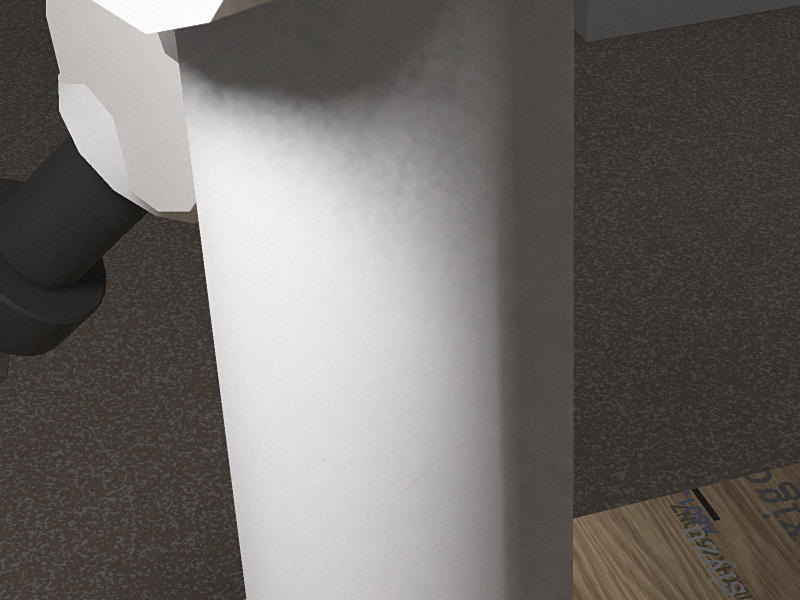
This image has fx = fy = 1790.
which of pixel <768, 99> and pixel <401, 347> does the camera see from farther away Measured from the camera, the farther of pixel <768, 99> and pixel <401, 347> is pixel <768, 99>.
Pixel <743, 506> or pixel <544, 475>: which one is farther away from the camera? Of pixel <743, 506> and pixel <544, 475>, the one farther from the camera is pixel <743, 506>.
Work out how far pixel <585, 570> is from the camera's viewpoint. Pixel <585, 570> is at a depth of 87.4 cm.
